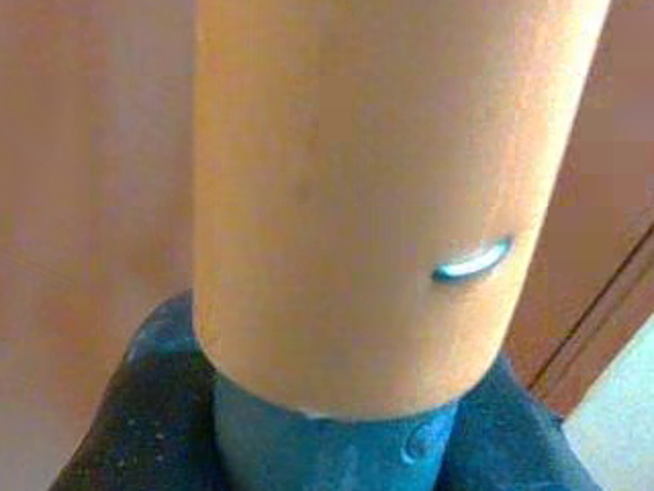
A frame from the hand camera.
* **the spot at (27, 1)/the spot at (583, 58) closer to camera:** the spot at (583, 58)
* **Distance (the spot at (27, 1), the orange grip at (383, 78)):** 28.6cm
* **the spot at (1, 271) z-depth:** 39.8cm
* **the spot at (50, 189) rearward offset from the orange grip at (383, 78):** 31.2cm
